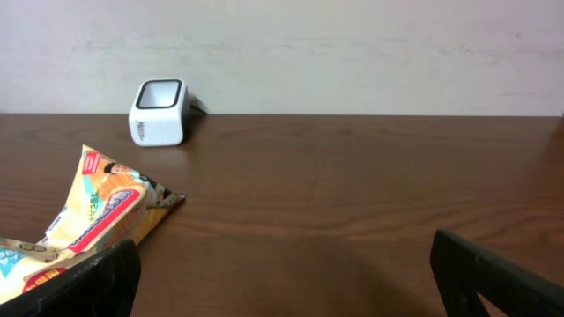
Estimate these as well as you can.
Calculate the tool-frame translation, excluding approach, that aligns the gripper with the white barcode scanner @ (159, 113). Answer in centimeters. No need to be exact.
20 centimeters left, 6 centimeters down

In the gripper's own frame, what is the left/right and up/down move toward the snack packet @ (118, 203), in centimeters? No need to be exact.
16 centimeters left, 9 centimeters down

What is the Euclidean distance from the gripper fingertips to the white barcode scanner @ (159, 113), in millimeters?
432 millimeters

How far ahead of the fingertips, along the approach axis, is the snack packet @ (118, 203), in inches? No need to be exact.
7 inches

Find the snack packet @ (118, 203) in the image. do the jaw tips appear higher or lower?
lower

